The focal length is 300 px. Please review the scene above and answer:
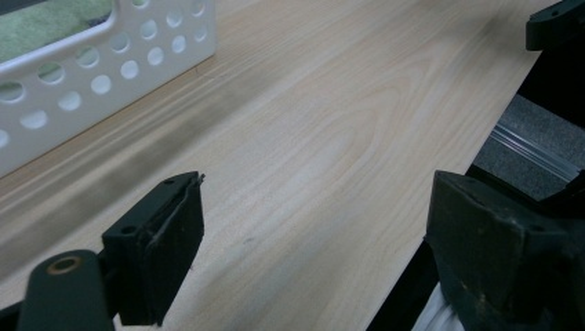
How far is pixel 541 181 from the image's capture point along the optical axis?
0.988 m

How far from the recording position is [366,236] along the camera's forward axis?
0.139 m

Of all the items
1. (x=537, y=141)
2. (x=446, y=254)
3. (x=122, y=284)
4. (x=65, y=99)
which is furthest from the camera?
(x=537, y=141)

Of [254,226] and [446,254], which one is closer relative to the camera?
[446,254]

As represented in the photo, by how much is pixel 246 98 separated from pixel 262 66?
0.102 feet

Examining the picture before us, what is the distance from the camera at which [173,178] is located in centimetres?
8.9

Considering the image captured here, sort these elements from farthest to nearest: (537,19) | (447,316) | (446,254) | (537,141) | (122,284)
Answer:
(537,141) > (447,316) > (537,19) > (446,254) > (122,284)

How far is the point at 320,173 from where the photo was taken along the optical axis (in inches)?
6.07

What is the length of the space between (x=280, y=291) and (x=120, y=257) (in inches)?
2.87

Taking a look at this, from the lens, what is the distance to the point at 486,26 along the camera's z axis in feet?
0.859

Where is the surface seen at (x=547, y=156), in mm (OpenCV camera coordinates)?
(899, -33, 1049)

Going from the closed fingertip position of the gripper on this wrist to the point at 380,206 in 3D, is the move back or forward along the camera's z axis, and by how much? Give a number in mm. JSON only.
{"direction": "forward", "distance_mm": 35}

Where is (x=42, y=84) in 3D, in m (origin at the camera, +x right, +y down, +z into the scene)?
(-0.098, -0.032, 0.116)

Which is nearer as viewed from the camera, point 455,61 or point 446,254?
point 446,254

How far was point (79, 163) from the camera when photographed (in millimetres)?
138

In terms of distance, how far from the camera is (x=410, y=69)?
0.698 feet

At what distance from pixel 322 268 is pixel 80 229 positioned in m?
0.101

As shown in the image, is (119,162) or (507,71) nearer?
(119,162)

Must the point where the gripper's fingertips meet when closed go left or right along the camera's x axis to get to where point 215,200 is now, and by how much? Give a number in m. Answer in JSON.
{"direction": "left", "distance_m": 0.045}

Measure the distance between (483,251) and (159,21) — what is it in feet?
0.516

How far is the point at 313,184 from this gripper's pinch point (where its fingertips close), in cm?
3.6

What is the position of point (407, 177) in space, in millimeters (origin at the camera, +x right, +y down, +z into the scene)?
(62, 6, 161)

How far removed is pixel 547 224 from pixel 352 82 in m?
0.151

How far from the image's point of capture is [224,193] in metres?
0.140

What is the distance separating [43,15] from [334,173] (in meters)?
0.207

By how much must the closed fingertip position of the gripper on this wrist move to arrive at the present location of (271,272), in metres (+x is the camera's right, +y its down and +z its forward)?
(-0.018, 0.037, 0.010)

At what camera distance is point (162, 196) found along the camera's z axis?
3.06 inches
